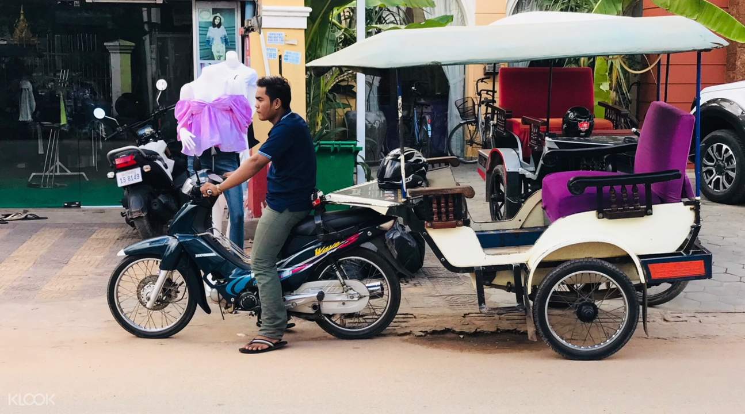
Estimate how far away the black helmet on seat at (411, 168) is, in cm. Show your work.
Edges: (377, 169), (428, 169)
Physical size ≈ 35.5 cm
Apparent size = 428 − 377 = 51 px
Focal length ≈ 850 px
Distance = focal length × physical size / apparent size = 850 × 35.5 / 51 = 591.7 cm
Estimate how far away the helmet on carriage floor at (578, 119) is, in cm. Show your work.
Edges: (562, 122), (594, 122)
Physical size ≈ 32.1 cm
Apparent size = 594 − 562 = 32 px
Distance = focal length × physical size / apparent size = 850 × 32.1 / 32 = 852.7 cm
